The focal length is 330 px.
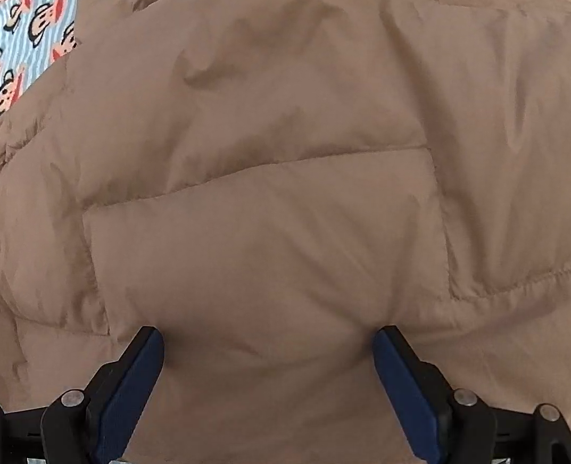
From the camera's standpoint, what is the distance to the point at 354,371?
118 millimetres

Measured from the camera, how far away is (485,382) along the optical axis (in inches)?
4.03

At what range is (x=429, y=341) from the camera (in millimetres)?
111

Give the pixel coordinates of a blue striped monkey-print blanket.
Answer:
[26,16]

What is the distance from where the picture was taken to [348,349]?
117 mm

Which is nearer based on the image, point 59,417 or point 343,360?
point 59,417

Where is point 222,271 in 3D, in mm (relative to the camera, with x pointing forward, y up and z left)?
(116, -14, 23)

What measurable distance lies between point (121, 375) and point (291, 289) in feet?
0.210

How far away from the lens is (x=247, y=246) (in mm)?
115

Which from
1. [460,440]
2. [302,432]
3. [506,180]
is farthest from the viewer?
[302,432]

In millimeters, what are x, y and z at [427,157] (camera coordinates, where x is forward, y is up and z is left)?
(109, 27, -51)

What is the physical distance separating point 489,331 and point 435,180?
0.063 meters

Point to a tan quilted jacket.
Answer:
(303, 159)

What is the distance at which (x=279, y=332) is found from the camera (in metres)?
0.116

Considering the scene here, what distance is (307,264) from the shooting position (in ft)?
0.373

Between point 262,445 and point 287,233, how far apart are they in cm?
9.6

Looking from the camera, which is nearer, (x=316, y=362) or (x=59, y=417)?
(x=59, y=417)

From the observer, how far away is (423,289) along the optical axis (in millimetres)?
111
